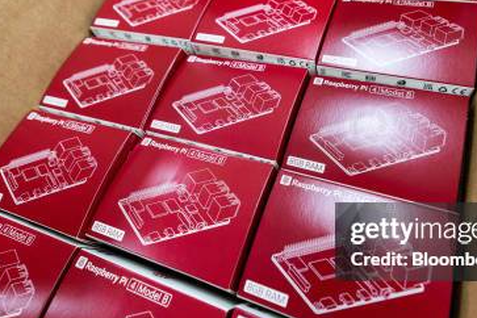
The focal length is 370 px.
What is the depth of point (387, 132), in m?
0.212
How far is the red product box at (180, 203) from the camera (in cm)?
21.3
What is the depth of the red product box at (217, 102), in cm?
24.1
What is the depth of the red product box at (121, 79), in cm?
27.1
